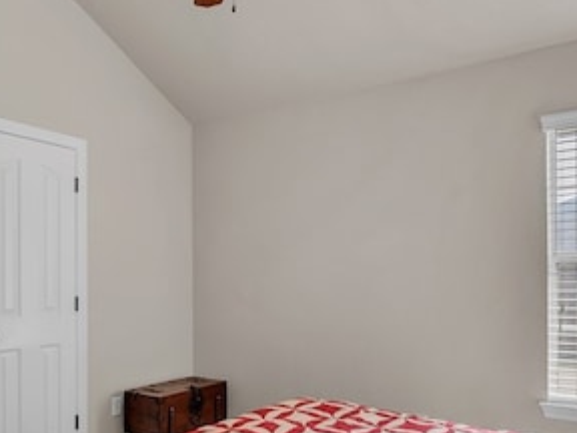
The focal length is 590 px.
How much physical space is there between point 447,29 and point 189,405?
9.02 feet

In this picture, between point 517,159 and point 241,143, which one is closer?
point 517,159

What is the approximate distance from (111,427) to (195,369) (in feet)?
2.74

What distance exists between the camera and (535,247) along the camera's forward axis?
3176 mm

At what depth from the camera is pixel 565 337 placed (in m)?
3.08

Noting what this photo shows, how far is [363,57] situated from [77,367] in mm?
2557

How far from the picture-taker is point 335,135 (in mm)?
3894

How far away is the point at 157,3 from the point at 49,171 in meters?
1.18

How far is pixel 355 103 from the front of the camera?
3.84 metres

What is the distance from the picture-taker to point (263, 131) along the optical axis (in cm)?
420

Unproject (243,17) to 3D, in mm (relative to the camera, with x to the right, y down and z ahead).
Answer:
(-273, -1147, 3597)

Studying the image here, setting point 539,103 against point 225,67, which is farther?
point 225,67

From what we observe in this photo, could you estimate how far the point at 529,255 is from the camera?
3.18 m

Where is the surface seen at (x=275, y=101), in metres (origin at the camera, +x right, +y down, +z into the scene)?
(-0.10, -0.77, 4.13)

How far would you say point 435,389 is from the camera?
11.0 ft

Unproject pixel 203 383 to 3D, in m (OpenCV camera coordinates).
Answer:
(-0.61, 1.19, 4.03)

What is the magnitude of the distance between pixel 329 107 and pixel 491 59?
3.35ft

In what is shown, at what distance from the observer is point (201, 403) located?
3.88m

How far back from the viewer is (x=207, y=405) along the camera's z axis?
3918 millimetres

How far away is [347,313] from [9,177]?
2.16 meters
